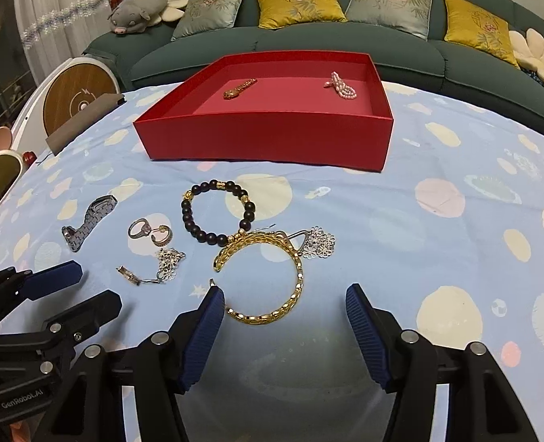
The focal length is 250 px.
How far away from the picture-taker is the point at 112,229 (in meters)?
0.192

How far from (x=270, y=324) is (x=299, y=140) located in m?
0.137

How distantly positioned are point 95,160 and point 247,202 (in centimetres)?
26.6

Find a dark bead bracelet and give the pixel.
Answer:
(218, 211)

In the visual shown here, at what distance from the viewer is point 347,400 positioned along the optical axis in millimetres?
96

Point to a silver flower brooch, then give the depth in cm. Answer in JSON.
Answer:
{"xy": [319, 241], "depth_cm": 15.8}

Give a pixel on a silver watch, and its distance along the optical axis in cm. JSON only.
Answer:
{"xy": [88, 221], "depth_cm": 19.5}

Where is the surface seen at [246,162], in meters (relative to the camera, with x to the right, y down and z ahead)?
(-0.023, -0.053, 0.221)

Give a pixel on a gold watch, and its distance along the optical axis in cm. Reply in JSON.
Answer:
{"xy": [239, 88], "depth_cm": 33.5}

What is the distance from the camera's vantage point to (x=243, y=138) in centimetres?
19.9

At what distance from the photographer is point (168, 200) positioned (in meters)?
0.203

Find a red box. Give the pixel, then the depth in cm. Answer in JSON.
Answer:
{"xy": [266, 138], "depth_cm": 19.4}

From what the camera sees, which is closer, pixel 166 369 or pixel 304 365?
pixel 166 369

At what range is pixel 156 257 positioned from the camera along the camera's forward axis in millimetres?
167

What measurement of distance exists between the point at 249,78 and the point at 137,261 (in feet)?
1.141

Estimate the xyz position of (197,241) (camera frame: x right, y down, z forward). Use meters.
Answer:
(-0.054, 0.015, 0.172)

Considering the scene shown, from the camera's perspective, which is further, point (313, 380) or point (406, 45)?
point (406, 45)

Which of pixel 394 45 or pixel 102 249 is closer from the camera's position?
pixel 102 249

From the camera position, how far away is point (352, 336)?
0.386 feet

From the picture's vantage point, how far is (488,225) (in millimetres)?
143

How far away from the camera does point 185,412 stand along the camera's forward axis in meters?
0.098

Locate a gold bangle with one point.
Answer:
(266, 276)

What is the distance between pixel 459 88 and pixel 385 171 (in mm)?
813
